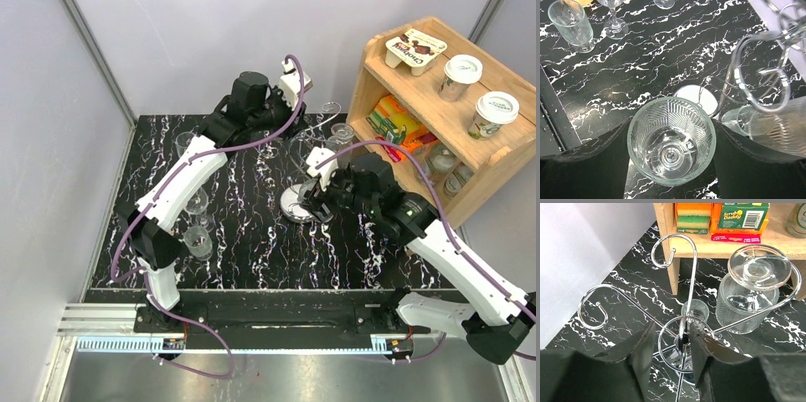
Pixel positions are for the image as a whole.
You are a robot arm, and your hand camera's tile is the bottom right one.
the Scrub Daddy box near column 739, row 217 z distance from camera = 11 inches.
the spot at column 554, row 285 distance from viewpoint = 17 inches.
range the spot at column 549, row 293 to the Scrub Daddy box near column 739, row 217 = 19 inches.
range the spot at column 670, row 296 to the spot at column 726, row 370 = 19 inches.
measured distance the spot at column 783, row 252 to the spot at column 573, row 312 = 24 inches.
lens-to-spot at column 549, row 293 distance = 17 inches.
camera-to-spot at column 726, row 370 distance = 2 inches.
